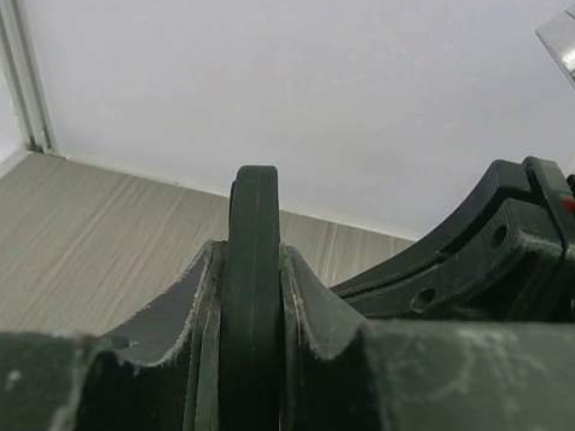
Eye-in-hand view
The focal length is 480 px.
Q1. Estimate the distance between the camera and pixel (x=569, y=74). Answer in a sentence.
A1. It's about 12.6 centimetres away.

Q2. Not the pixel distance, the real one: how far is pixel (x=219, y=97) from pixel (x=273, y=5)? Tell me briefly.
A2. About 12.8 centimetres, straight-line.

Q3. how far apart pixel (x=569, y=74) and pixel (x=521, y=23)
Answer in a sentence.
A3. It comes to 37.7 centimetres.

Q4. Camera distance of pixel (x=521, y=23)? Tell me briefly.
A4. 44.4 centimetres, roughly.

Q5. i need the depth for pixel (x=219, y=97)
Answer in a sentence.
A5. It's 55.9 centimetres away.

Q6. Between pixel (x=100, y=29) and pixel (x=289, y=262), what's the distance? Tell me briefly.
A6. Somewhere around 52.3 centimetres.

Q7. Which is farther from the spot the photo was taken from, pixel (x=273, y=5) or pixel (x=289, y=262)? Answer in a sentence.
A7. That's pixel (x=273, y=5).

